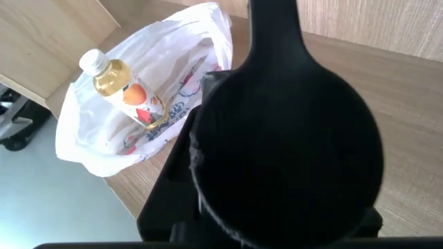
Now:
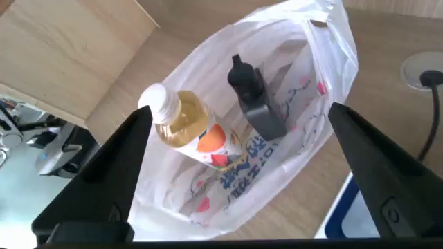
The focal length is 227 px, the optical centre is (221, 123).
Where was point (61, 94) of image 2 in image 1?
[24, 72]
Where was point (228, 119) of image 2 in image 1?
[159, 93]
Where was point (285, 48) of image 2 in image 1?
[205, 44]
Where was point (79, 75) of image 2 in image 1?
[43, 58]
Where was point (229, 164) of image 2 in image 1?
[153, 122]
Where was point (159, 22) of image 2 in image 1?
[120, 23]
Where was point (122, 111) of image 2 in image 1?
hidden
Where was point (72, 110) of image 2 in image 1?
[34, 88]
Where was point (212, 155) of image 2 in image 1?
[137, 110]
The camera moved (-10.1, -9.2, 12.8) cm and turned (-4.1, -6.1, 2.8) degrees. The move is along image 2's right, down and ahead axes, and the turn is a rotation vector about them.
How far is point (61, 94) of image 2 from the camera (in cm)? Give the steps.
In image 1: (24, 72)
Lens distortion: small
Corrected for the turn = (24, 72) rotated by (4.1, 6.1, -2.8) degrees = (58, 68)
Parallax in y = 68 - 94 = -26 px
Pixels from centre = 68 - 123 = -55 px
Depth = (focal length × move down - pixels from centre × move ahead) / parallax = (227 × (-9.2) - (-55) × 12.8) / (-26) = (-2088.4 - (-704)) / (-26) = -1384.4 / (-26) = 53.2 cm
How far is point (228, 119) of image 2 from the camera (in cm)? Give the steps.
In image 1: (159, 93)
Lens distortion: small
Corrected for the turn = (159, 93) rotated by (4.1, 6.1, -2.8) degrees = (182, 80)
Parallax in x = 182 - 228 = -46 px
Pixels from centre = 182 - 221 = -39 px
Depth = (focal length × move right - pixels from centre × move ahead) / parallax = (227 × (-10.1) - (-39) × 12.8) / (-46) = (-2292.7 - (-499.2)) / (-46) = -1793.5 / (-46) = 39.0 cm
